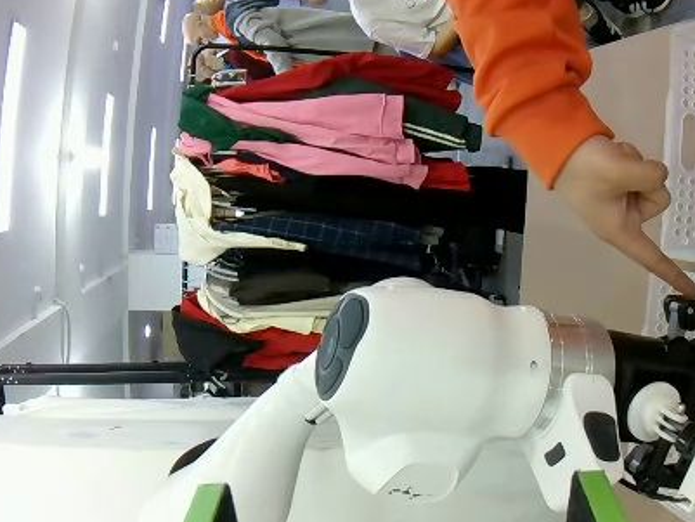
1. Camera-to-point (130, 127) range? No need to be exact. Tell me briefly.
The distance between the lens and point (130, 127) is 5.0 metres.
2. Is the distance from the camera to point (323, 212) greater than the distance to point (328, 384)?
Yes.
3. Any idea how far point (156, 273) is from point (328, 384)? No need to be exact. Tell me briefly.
The real-world distance between point (156, 273) and point (328, 384) is approximately 5.3 metres.
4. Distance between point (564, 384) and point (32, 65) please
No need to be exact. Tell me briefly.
The estimated distance from point (32, 65) to point (564, 384) is 3.7 metres.
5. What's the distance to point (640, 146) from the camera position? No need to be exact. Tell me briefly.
The distance between the lens and point (640, 146) is 0.7 metres.
